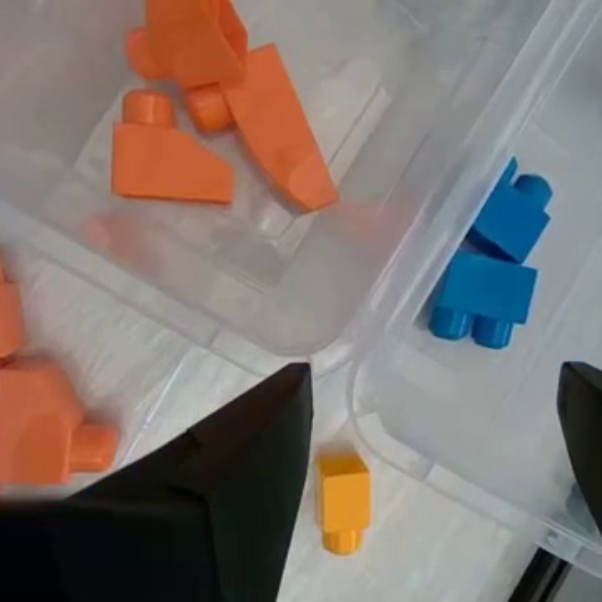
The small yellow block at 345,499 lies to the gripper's left.
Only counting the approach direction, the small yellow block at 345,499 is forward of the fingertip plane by 185 mm.
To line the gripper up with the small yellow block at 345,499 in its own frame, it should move 34 mm to the left and 185 mm down.
